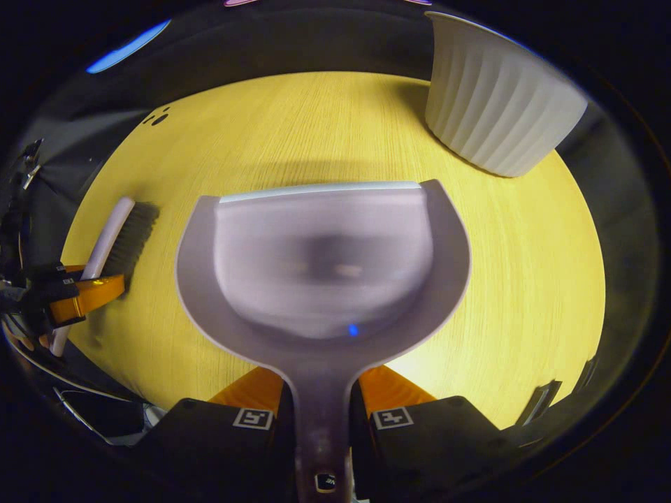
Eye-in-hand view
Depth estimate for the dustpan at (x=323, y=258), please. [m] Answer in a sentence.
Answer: The camera is separated from the dustpan at (x=323, y=258) by 0.168 m.
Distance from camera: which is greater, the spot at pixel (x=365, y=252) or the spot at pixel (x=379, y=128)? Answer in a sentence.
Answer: Ranking the spot at pixel (x=365, y=252) and the spot at pixel (x=379, y=128) by depth, the farther comes out as the spot at pixel (x=379, y=128).
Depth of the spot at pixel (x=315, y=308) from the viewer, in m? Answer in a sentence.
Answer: The distance between the camera and the spot at pixel (x=315, y=308) comes out to 0.155 m.
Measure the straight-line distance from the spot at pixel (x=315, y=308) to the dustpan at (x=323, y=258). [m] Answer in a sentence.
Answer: The segment joining the spot at pixel (x=315, y=308) and the dustpan at (x=323, y=258) has a length of 0.042 m.
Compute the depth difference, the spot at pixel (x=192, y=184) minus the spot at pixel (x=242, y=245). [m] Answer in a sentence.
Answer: Relative to the camera, the spot at pixel (x=192, y=184) is deeper than the spot at pixel (x=242, y=245) by 0.062 m.
